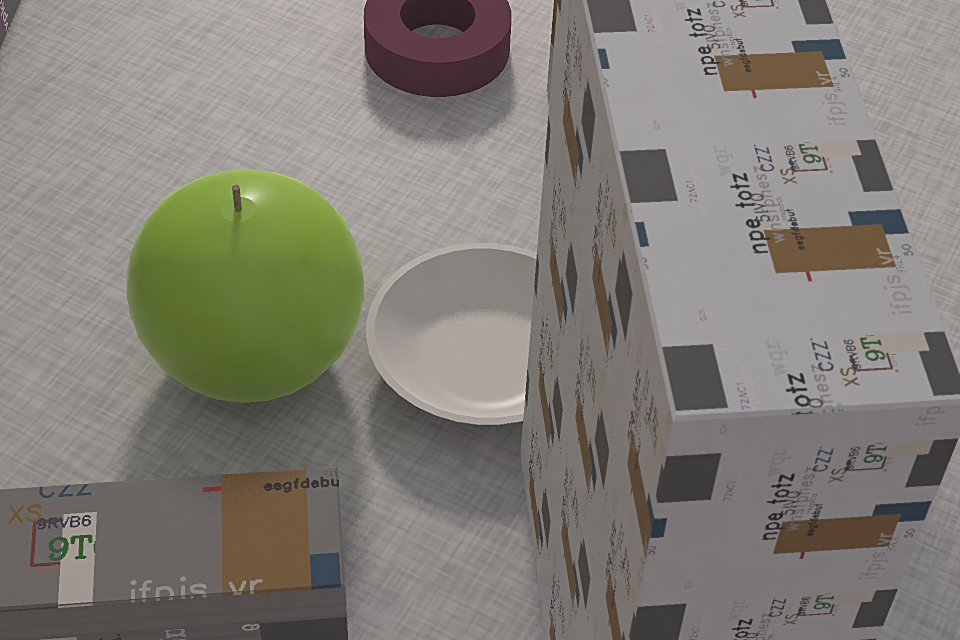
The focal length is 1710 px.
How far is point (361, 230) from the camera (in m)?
0.67
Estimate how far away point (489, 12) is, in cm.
72.8
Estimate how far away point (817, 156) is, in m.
0.37
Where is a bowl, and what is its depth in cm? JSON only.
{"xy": [457, 331], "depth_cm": 63.1}
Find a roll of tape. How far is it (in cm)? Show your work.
Position in the image: (437, 56)
Endpoints: (364, 48), (509, 48)
Size in the image = 509 − 364 = 145 px
Actual size ≈ 6.1 cm
Distance = focal length × actual size / size in the image = 1710 × 6.1 / 145 = 71.9 cm
